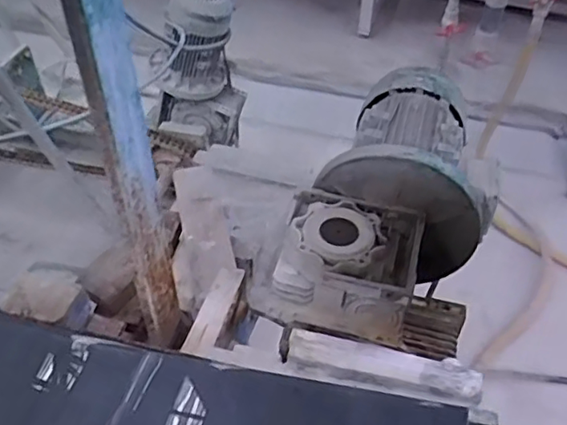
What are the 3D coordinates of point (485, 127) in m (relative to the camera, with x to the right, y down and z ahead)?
(0.849, -0.355, 2.475)

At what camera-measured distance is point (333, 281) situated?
22.49 inches

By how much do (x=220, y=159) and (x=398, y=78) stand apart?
0.52m

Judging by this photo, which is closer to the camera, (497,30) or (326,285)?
(326,285)

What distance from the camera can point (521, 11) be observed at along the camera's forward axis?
2.31m

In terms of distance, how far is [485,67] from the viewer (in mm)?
1842

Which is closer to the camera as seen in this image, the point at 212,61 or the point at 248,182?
the point at 248,182

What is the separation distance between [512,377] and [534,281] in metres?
0.41

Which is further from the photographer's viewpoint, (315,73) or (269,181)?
(315,73)

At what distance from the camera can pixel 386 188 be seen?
626mm

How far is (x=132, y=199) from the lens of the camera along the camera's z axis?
1.718 ft

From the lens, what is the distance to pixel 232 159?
1252 millimetres

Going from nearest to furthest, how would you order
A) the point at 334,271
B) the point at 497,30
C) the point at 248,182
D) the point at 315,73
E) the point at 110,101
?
the point at 110,101
the point at 334,271
the point at 248,182
the point at 497,30
the point at 315,73

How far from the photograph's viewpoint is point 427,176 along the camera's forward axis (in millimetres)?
605

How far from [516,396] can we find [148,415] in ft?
3.74

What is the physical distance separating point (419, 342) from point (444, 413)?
0.18m

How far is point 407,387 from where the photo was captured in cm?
59.4

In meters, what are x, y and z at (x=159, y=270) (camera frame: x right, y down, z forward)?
(-0.126, 0.060, 0.619)

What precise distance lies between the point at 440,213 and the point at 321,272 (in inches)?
5.93

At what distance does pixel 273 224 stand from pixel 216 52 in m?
0.59

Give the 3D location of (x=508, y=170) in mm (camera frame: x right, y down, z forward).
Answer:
(853, -159, 2226)

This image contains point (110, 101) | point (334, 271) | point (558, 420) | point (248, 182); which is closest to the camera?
point (110, 101)

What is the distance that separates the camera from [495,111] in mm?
2426
